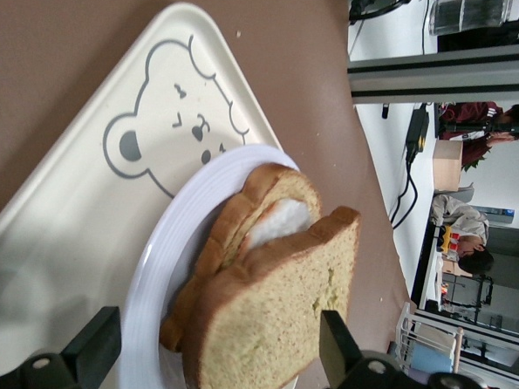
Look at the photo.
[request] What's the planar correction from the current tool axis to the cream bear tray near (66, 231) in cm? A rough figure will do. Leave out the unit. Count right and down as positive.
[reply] (-7, -5)
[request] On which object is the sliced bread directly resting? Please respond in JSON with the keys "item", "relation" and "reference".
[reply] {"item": "sliced bread", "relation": "on", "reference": "plate"}
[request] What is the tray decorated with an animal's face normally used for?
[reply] It is normally used for carrying or serving food and drinks.
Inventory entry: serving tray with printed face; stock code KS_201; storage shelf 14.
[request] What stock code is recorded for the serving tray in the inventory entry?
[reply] Stock code KS_201
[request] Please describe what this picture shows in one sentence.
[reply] The picture shows slices of bread with a white filling on a pale round plate, which sits on a cream tray decorated with a bear's face, with black gripper fingers in the foreground and people in a workspace behind.
